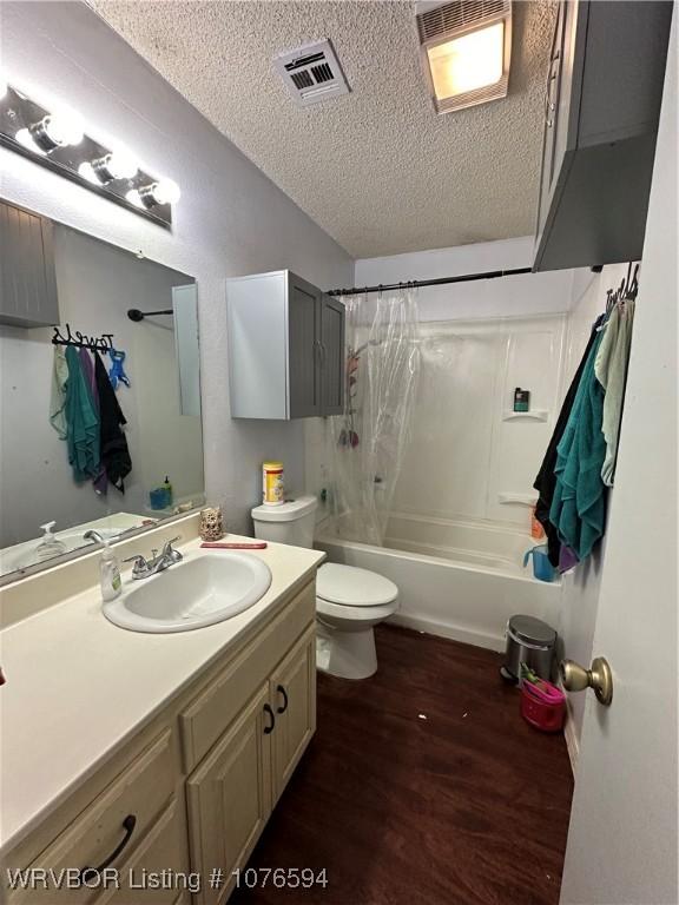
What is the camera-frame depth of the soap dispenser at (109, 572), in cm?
101.2
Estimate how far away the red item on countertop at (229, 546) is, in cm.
139.3
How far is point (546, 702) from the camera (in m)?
1.535
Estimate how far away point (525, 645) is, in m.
1.742
